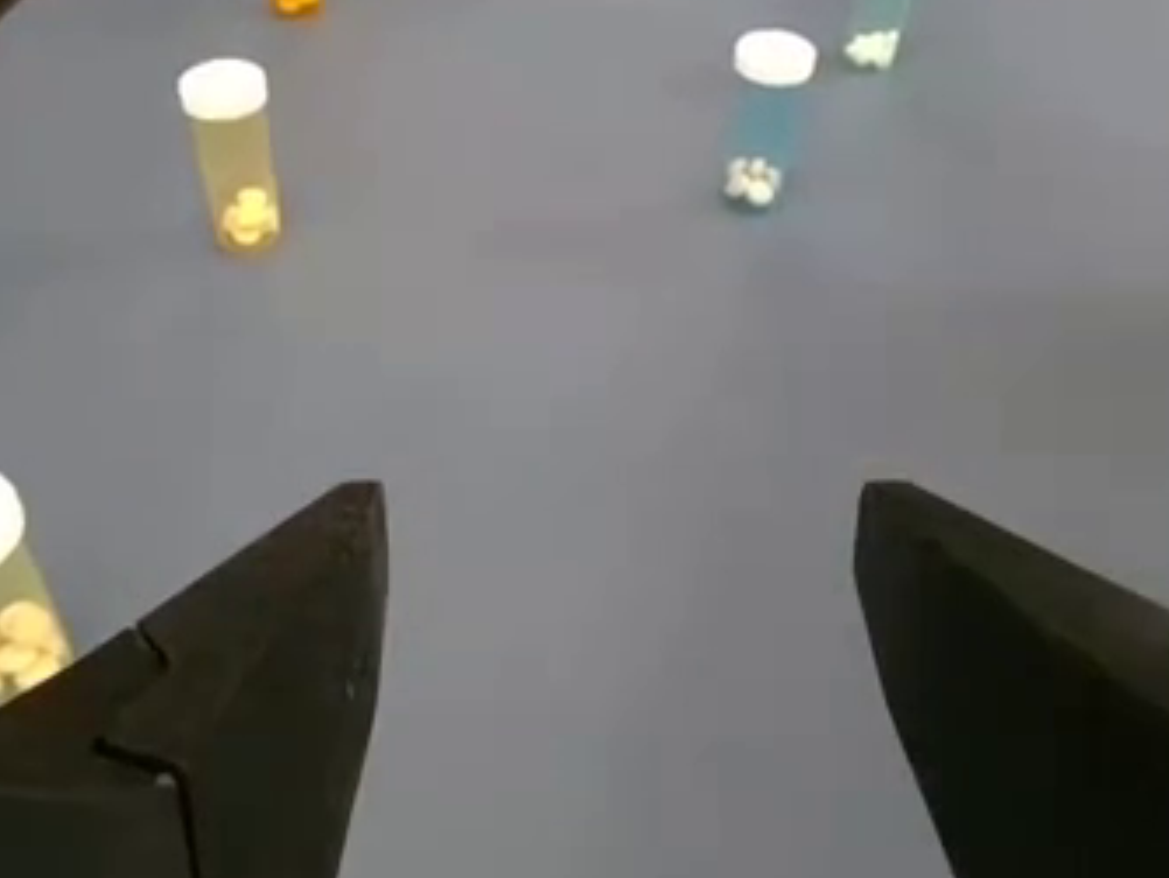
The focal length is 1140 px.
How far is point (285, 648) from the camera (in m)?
0.073
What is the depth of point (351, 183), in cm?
42.7
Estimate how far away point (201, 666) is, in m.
0.068
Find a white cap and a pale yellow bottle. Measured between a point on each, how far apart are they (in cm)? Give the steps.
White cap: pixel (771, 47), depth ≈ 38.7 cm
Pale yellow bottle: pixel (225, 82), depth ≈ 36.4 cm
Offset in the image plane ≈ 18.1 cm
Depth offset = 38.7 - 36.4 = 2.3 cm
Distance = √(offset in the image plane² + depth offset²) = √(18.1² + 2.3²) = 18.2 cm
